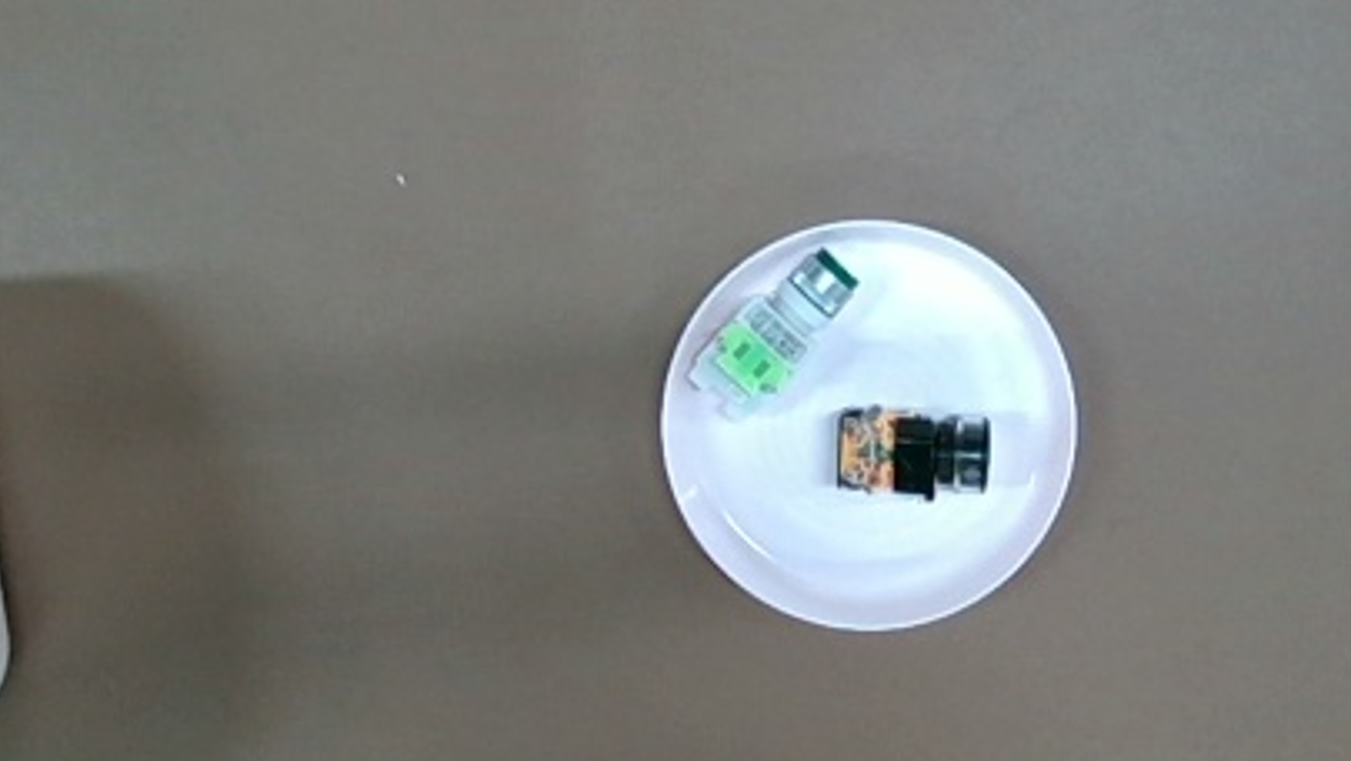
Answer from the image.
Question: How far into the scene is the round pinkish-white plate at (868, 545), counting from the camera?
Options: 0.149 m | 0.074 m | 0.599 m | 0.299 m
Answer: 0.599 m

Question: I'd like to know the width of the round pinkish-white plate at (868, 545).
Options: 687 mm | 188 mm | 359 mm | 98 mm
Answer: 188 mm

